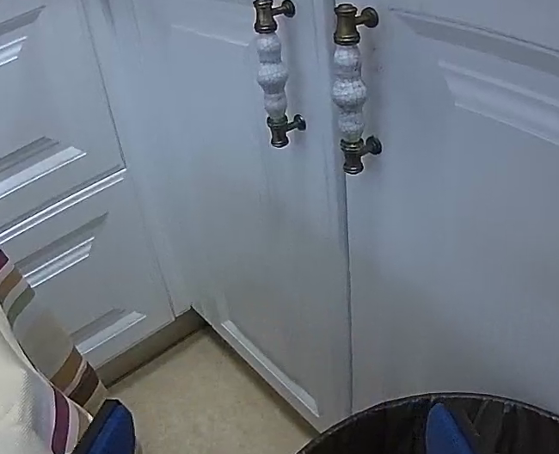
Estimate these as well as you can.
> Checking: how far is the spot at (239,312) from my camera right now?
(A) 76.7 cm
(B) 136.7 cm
A
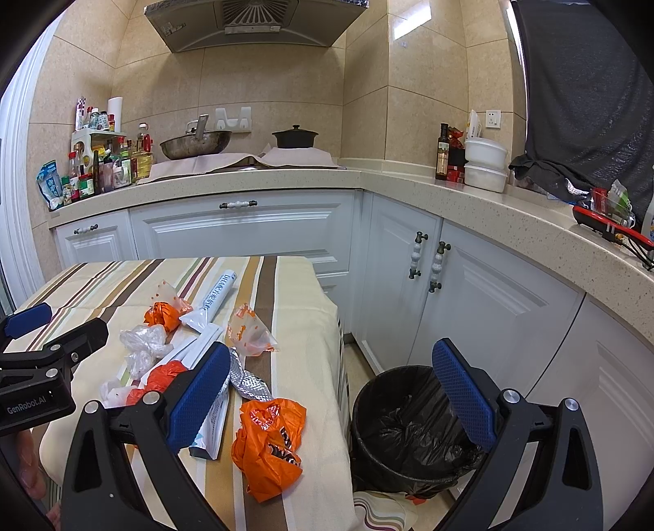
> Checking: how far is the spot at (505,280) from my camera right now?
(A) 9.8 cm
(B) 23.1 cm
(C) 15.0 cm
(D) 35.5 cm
D
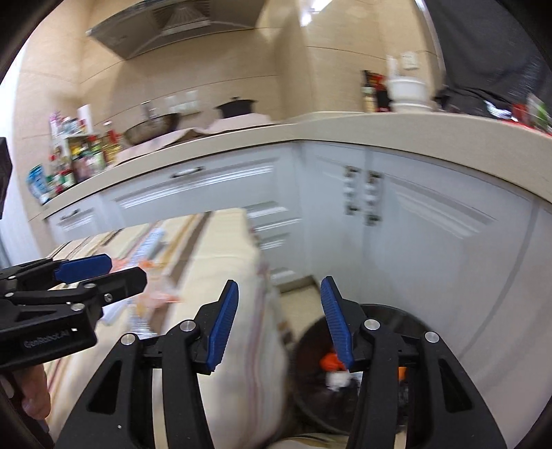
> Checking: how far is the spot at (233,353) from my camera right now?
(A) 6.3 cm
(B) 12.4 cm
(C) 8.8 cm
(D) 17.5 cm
D
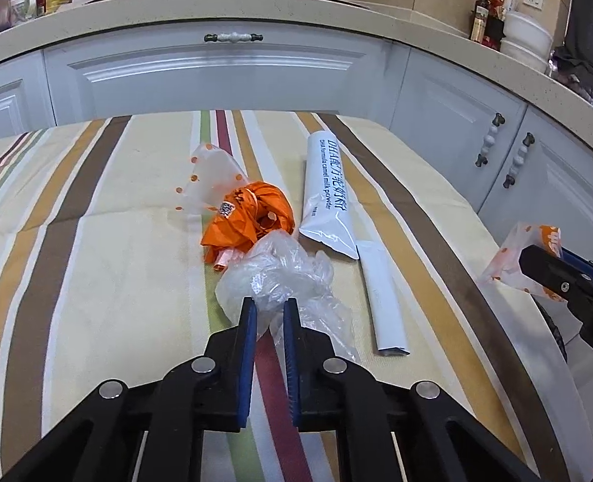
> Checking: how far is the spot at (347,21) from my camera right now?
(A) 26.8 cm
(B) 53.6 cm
B
